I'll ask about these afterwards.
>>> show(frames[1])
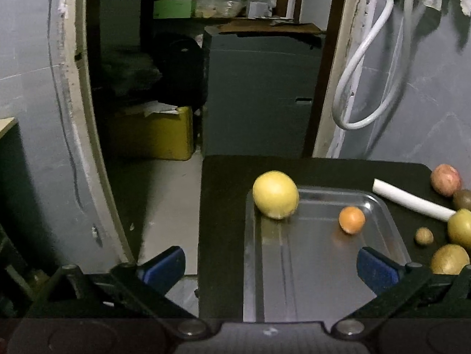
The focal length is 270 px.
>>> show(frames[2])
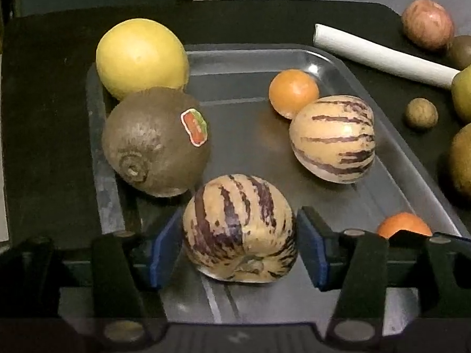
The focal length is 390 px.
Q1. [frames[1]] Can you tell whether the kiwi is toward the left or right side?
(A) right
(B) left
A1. (A)

